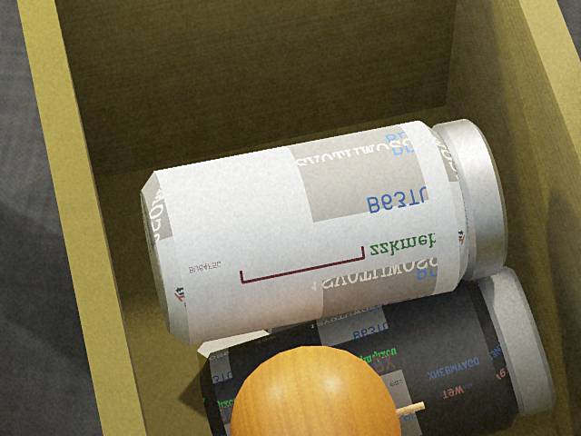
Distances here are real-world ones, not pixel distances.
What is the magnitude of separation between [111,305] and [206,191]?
0.183 feet

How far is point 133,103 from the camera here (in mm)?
771

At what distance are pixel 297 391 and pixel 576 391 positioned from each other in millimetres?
158

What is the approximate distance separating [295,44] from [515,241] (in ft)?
0.424

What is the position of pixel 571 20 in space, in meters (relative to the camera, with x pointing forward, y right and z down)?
(0.862, 0.140, -0.099)

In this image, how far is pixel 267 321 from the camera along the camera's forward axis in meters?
0.630

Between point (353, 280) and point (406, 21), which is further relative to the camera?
point (406, 21)

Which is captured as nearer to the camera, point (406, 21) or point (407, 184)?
point (407, 184)

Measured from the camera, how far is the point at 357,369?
601mm

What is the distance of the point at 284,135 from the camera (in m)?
0.823

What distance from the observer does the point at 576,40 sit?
856 millimetres

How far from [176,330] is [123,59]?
0.160 meters

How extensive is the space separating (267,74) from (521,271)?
14.4cm

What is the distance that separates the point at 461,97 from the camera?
2.607 feet

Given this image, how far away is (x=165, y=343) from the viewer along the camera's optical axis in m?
0.774

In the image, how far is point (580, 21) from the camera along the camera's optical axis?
86.1 cm

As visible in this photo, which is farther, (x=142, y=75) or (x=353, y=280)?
(x=142, y=75)

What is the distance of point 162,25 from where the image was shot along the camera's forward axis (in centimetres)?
72.7

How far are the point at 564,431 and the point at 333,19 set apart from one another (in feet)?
0.667

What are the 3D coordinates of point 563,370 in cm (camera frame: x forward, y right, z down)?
(71.3, 11.3, 6.3)

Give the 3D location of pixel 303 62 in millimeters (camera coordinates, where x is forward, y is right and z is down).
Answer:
(775, 6, -70)
